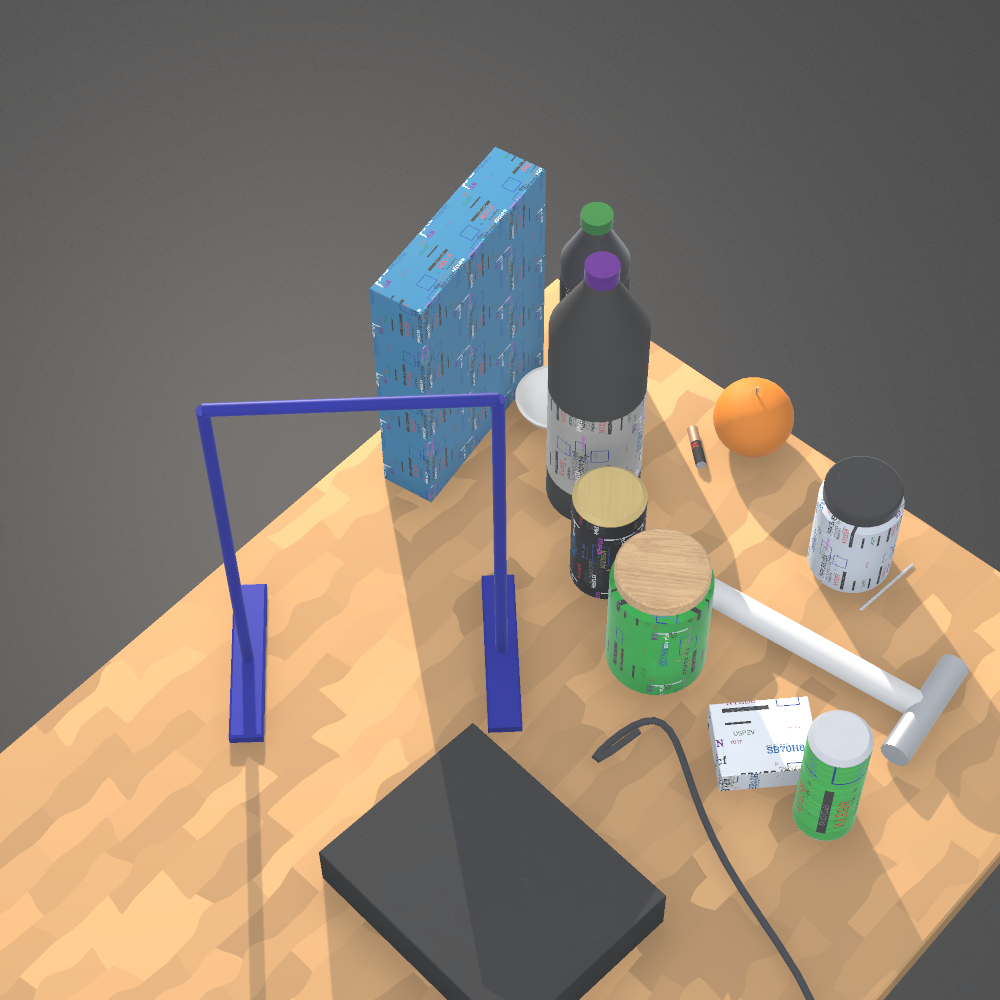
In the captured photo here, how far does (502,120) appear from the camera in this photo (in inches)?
141.92

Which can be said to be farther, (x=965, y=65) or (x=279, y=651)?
(x=965, y=65)

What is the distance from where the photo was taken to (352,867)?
72.50 inches

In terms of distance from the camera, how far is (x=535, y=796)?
6.164ft

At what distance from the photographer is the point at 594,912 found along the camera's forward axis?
1816 millimetres

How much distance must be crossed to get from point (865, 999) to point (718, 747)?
24.4cm

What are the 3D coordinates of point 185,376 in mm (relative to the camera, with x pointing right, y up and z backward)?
(-459, 180, -3300)

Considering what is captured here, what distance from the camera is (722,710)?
195.0 cm

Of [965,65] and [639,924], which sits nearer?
[639,924]

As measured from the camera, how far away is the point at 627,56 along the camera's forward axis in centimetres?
368.9

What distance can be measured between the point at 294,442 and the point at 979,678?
1442 millimetres

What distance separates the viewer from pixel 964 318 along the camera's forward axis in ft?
11.006

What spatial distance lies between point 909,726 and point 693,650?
0.196 metres

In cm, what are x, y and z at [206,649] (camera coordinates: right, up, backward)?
(-26.3, -13.4, -202.3)

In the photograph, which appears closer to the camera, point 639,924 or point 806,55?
point 639,924

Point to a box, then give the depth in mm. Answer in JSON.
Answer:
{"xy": [491, 880], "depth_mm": 1834}

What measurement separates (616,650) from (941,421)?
1407 mm

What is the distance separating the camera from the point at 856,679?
1.977 meters

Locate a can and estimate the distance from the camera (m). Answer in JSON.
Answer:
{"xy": [603, 524], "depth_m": 1.954}
